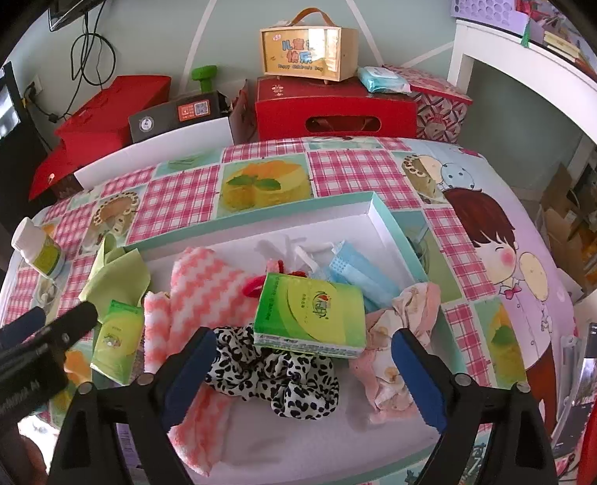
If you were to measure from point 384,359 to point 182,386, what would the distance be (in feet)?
0.369

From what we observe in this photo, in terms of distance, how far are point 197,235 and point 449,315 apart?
25.0cm

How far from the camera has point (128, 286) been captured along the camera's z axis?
0.593 ft

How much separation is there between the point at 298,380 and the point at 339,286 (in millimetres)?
65

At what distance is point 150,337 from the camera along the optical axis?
130 mm

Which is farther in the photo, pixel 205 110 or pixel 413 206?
pixel 205 110

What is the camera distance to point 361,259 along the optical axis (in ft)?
0.591

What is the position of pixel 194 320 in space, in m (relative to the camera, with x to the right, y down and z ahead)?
(-0.073, 0.053, 0.149)

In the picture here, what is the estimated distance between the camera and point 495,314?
16.8 centimetres

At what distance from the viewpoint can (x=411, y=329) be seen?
0.131m

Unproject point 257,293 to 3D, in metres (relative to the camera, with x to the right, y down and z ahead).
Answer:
(-0.032, 0.039, 0.181)

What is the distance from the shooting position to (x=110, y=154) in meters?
0.357

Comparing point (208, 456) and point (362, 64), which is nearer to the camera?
point (208, 456)

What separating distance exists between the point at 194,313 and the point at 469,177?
0.388 m

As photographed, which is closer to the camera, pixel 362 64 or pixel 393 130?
pixel 393 130

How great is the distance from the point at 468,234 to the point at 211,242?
289mm

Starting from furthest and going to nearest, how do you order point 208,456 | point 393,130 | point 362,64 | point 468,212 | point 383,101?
point 362,64
point 393,130
point 383,101
point 468,212
point 208,456

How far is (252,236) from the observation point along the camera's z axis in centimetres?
23.8

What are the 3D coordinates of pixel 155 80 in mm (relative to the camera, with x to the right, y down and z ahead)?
(-376, -441, 445)

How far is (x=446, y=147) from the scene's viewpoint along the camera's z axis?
35.2 cm

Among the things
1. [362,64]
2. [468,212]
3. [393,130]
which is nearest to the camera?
[468,212]

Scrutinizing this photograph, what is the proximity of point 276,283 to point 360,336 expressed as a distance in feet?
0.198

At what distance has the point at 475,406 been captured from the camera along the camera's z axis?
0.144ft
